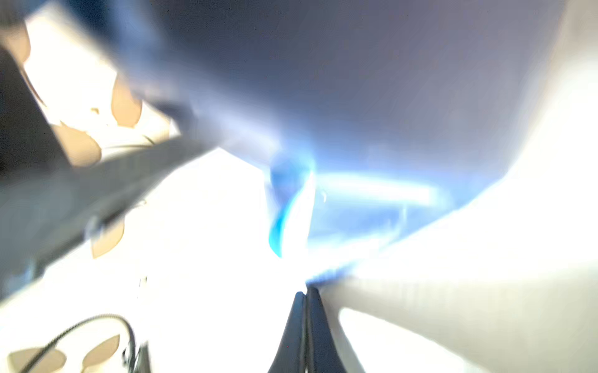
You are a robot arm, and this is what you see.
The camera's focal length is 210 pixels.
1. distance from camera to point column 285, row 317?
Approx. 3.0 inches
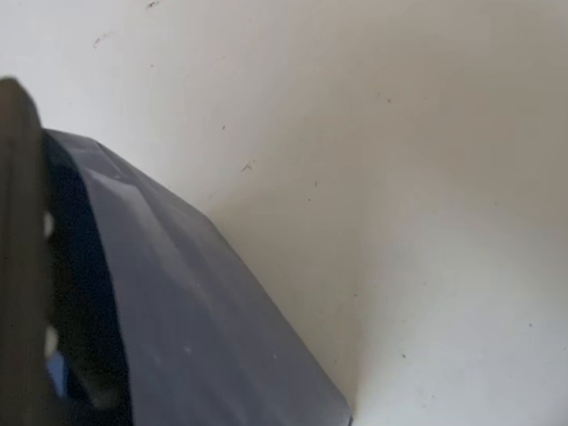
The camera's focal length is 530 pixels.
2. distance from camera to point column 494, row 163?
Approx. 11.8 inches
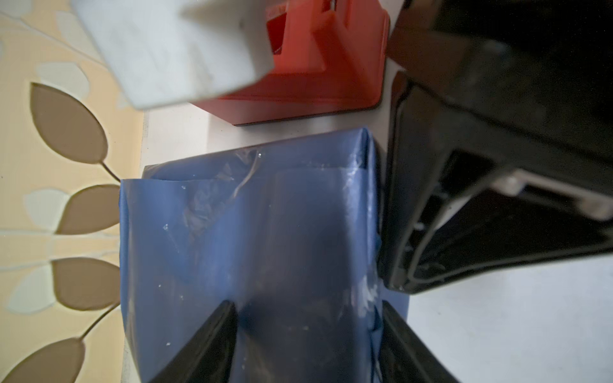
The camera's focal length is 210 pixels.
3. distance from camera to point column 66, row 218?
Approx. 12.1 inches
